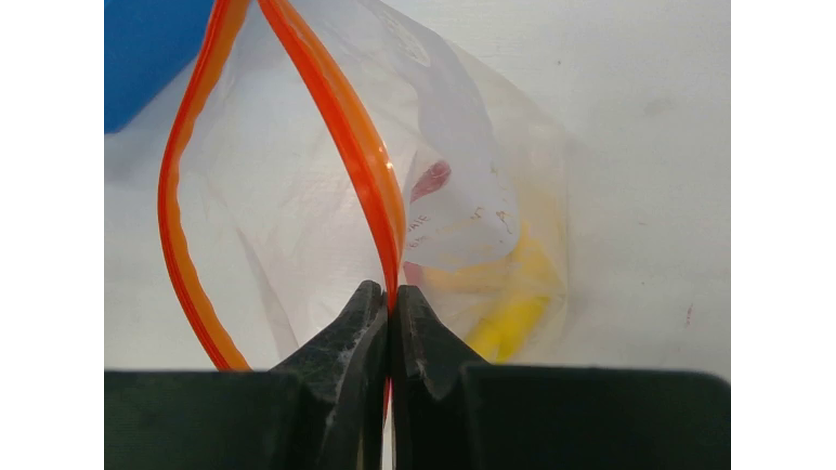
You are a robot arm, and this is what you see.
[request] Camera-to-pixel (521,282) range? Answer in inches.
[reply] 12.6 inches.
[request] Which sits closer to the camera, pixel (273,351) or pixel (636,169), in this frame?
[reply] Pixel (636,169).
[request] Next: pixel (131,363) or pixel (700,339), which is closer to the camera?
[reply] Pixel (700,339).
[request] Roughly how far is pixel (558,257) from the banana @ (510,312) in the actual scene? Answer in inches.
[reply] 2.1 inches.
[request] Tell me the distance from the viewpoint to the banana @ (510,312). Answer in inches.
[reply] 12.5 inches.
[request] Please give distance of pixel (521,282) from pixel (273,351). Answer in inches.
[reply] 8.2 inches.
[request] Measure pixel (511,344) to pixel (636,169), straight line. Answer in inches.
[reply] 5.8 inches.
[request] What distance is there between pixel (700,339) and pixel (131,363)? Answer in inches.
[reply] 17.8 inches.
